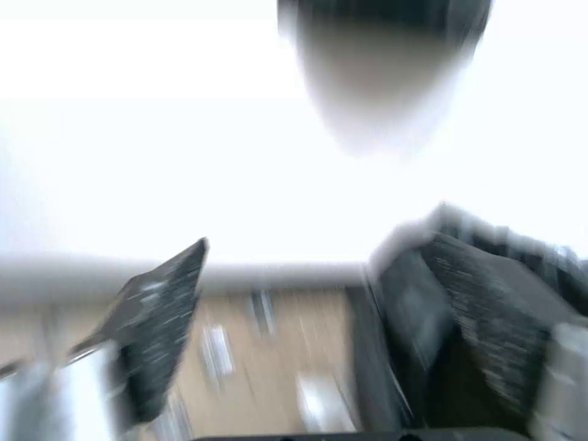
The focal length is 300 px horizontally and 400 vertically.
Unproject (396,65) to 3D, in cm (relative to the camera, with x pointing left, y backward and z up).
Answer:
(-15.6, -46.0, 18.5)

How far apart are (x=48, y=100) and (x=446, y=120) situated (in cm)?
61.8

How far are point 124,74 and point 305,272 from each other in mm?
399

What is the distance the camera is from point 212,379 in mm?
509

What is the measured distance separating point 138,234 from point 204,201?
130 millimetres

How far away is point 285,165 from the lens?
0.514 meters

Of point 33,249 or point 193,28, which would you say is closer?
point 193,28

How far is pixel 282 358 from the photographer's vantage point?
54.3cm

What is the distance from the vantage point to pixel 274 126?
1.587 feet

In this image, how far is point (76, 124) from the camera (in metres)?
0.450

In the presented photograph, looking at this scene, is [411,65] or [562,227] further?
[562,227]

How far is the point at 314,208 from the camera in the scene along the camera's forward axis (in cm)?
55.5

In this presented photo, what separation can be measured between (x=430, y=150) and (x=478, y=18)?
0.170 m

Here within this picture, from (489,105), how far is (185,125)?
49.8cm

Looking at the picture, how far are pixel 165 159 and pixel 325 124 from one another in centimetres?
26.5

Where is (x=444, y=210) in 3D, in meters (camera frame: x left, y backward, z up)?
(-0.288, -0.576, 0.022)

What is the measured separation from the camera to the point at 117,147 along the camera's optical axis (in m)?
0.471

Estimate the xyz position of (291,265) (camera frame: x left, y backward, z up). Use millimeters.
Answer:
(7, -602, -60)

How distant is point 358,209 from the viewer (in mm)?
563

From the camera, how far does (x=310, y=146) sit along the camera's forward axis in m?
0.504
